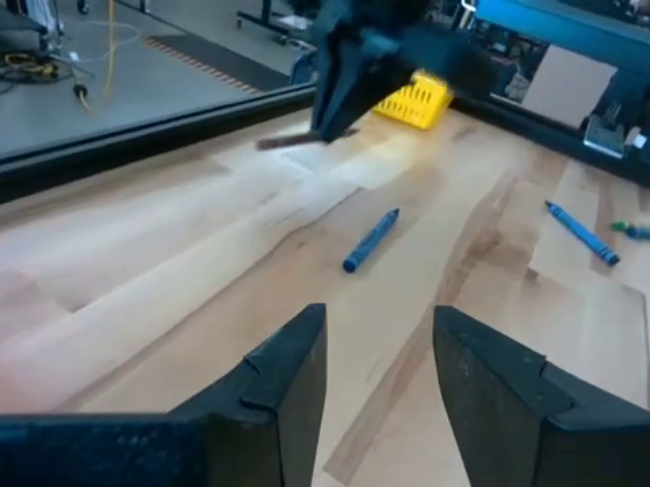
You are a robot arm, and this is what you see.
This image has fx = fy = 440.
Which would the camera see as farther away: the spot at pixel (345, 186) or the spot at pixel (599, 175)?
The spot at pixel (599, 175)
Determine whether the spot at pixel (271, 229) or the spot at pixel (333, 461) is closer to the camera.
The spot at pixel (333, 461)
What's the distance to the spot at pixel (144, 222) from the camera position? Answer in inches.
About 10.6 in
How far does the camera sit from the spot at pixel (416, 114)? Answer in inches.
About 19.8 in
From the camera, how far is the spot at pixel (92, 80)? Answer in inches.
About 97.3 in
In the actual world, the spot at pixel (271, 229) is how far from the spot at pixel (345, 186)? Answer in inches.
About 3.8 in
How far do you reckon the spot at pixel (144, 222) is from the spot at pixel (92, 80)? Answer in inches.
About 104.4 in
